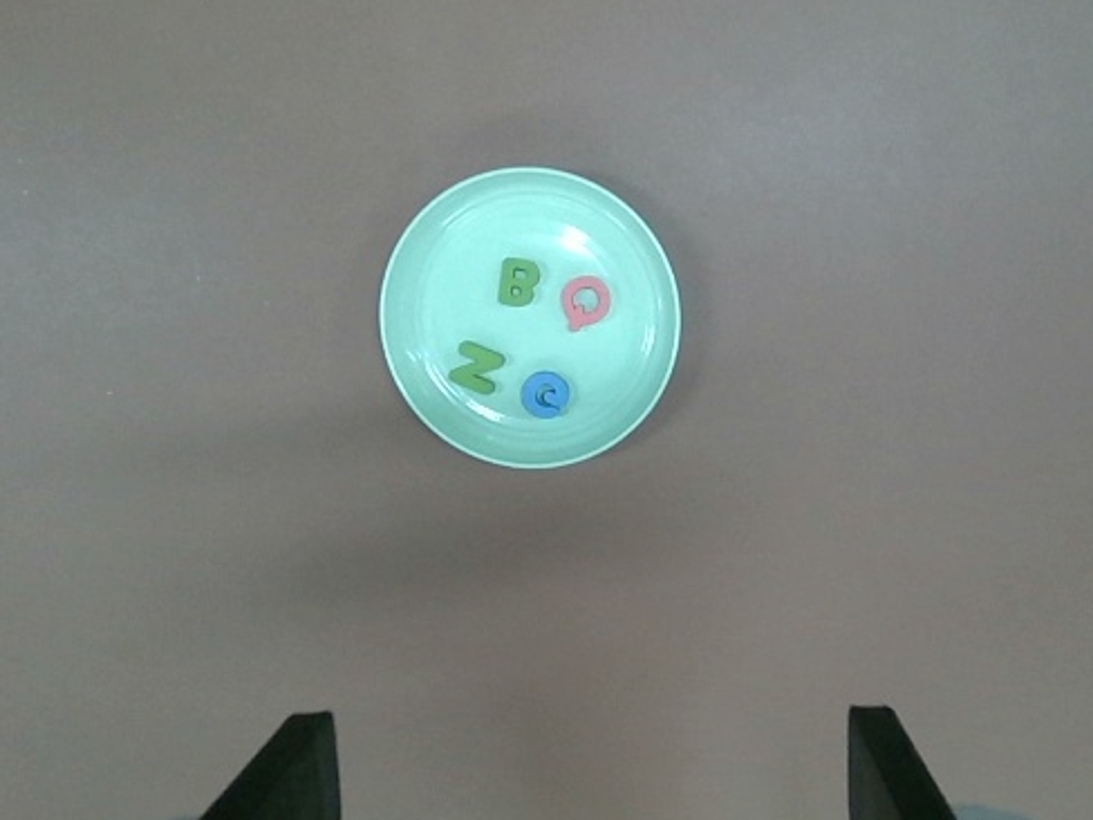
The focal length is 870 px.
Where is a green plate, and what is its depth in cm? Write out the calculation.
Position in the image: (527, 292)
Edges: (381, 318), (679, 318)
Size in the image = 679 - 381 = 298 px
True size ≈ 19.7 cm
Depth = focal length · true size / size in the image = 870 · 19.7 / 298 = 57.5 cm
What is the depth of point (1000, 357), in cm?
59.7
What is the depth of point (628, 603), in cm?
63.3
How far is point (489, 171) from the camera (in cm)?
57.9
